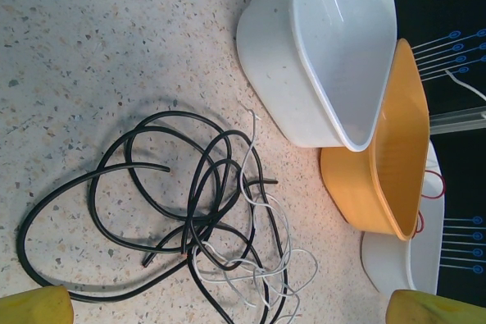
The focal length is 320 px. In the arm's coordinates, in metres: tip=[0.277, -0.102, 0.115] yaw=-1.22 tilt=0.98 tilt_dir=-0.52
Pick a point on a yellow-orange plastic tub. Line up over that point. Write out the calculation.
Yellow-orange plastic tub: at (374, 184)
Spot straight below the gripper: (76, 267)
Offset right in the picture ≈ 0.254 m
Offset up in the picture ≈ 0.059 m
Picture right, in the arm's axes = (cos(yaw), sin(yaw)) = (cos(-1.22), sin(-1.22)) = (0.344, -0.939)
Picture up, in the arm's axes = (-sin(yaw), cos(yaw)) = (0.939, 0.344)
Move = offset right · picture right + offset up · picture up = 0.254 · (0.344, -0.939) + 0.059 · (0.939, 0.344) = (0.143, -0.218) m
New position = tip + move = (0.277, -0.102) + (0.143, -0.218) = (0.420, -0.320) m
Distance to move = √(0.143² + (-0.218)²) = 0.261 m
Lined up to begin with (within 0.02 m)? 0.261 ≥ 0.02, so no
